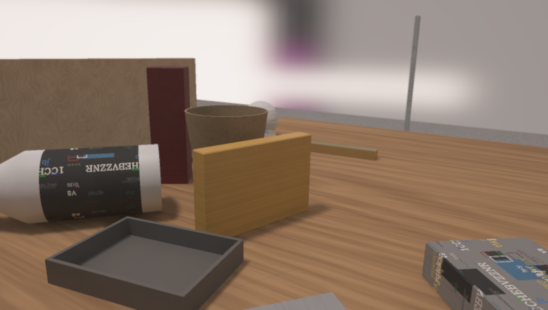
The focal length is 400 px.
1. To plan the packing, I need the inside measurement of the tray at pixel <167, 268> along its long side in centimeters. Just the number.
8.7
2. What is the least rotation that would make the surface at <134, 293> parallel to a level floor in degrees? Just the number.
90
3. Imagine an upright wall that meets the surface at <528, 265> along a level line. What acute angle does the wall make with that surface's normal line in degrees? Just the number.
0
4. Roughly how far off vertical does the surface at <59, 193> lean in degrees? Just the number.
4
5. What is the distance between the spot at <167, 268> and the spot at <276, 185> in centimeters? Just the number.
10.5
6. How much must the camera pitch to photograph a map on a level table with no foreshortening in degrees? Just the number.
76
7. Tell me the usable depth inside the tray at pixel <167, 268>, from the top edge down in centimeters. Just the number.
1.3
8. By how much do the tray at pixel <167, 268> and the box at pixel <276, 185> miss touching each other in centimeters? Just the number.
0.7
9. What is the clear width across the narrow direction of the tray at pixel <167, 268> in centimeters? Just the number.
6.2
